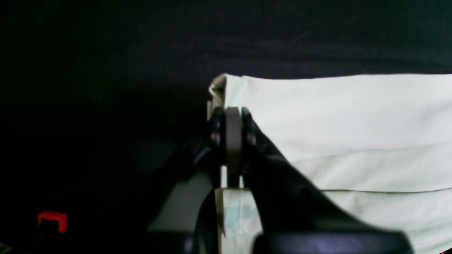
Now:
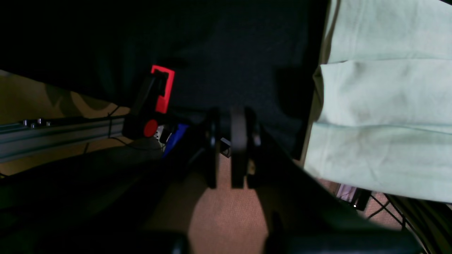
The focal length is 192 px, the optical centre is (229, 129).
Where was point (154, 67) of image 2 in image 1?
[40, 215]
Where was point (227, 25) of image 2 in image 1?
[119, 165]
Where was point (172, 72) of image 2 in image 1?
[65, 217]
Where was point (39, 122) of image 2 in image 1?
out of view
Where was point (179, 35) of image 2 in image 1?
[66, 177]
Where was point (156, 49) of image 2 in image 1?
[39, 194]
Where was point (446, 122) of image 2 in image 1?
hidden
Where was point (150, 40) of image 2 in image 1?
[30, 184]
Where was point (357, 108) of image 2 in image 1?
[252, 229]
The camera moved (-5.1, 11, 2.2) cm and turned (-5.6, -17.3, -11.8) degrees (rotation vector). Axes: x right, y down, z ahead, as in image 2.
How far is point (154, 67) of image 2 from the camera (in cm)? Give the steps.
Same point in image 1: (40, 215)
Lens distortion: small
With the camera's turn undone = (40, 215) rotated by (5.6, 17.3, 11.8) degrees = (125, 153)
Disparity in y = 153 - 67 = 86 px
Pixels from centre = 153 - 129 = 24 px
Depth = (focal length · move down - pixels from centre · move ahead) / disparity = (192 · 11 - 24 · 2.2) / 86 = (2112 - 52.8) / 86 = 2059.2 / 86 = 23.9 cm
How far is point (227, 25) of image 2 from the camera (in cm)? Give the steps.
Same point in image 1: (119, 165)
Lens distortion: small
With the camera's turn undone = (119, 165) rotated by (5.6, 17.3, 11.8) degrees = (184, 128)
Disparity in y = 128 - 25 = 103 px
Pixels from centre = 128 - 129 = -1 px
Depth = (focal length · move down - pixels from centre · move ahead) / disparity = (192 · 11 - (-1) · 2.2) / 103 = (2112 - (-2.2)) / 103 = 2114.2 / 103 = 20.5 cm
